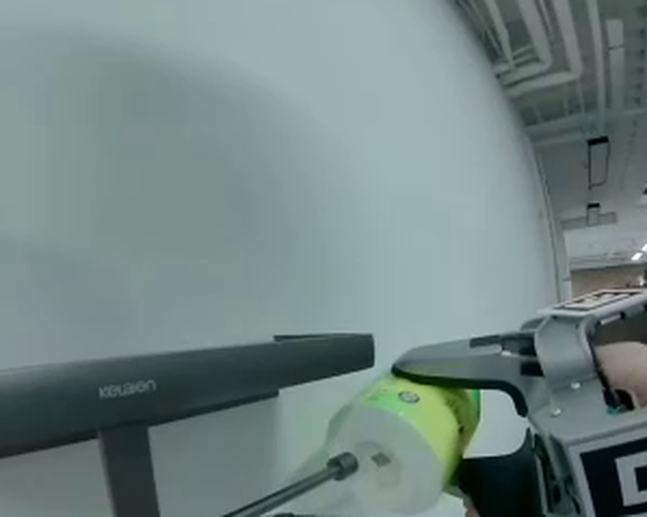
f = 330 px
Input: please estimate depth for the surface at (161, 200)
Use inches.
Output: Roughly 8.0 in.
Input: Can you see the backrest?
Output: No.
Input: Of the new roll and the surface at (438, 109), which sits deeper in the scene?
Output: The surface at (438, 109) is the farther one.
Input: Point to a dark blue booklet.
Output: I can't see the dark blue booklet here.
